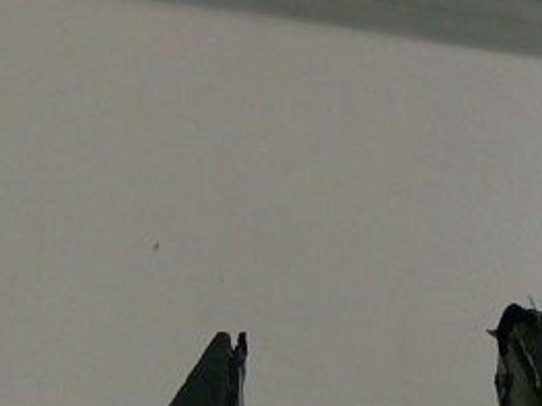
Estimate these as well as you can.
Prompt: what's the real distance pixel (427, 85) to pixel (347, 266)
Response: 19.1 cm

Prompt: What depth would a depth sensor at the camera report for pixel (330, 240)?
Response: 77.6 cm

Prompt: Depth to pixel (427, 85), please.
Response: 78.8 cm

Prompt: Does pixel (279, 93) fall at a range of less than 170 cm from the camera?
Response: yes

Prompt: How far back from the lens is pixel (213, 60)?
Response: 78.9 cm

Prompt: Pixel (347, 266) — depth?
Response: 77.3 cm

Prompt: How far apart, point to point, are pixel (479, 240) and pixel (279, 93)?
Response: 23.5 cm

